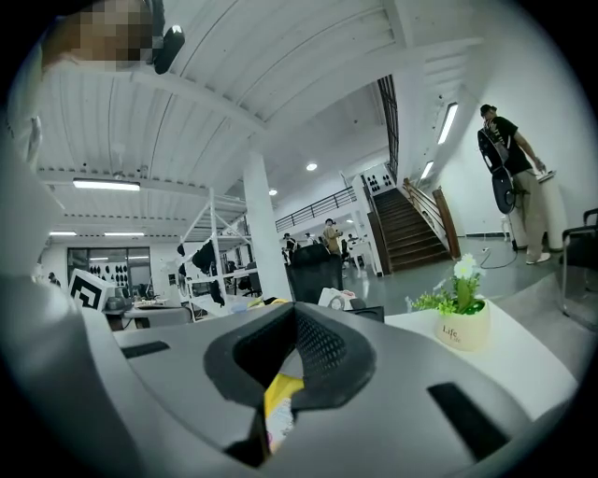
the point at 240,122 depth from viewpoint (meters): 1.384
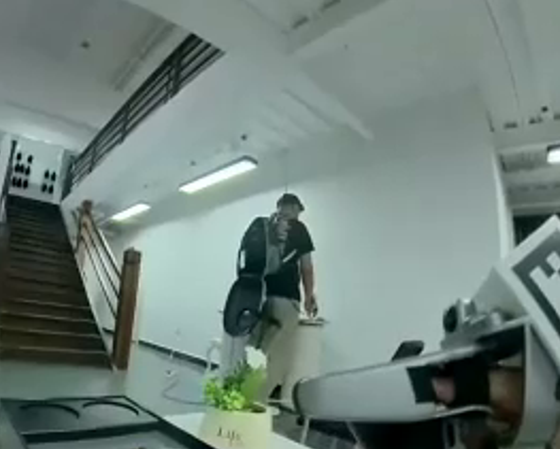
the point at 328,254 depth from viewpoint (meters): 3.178
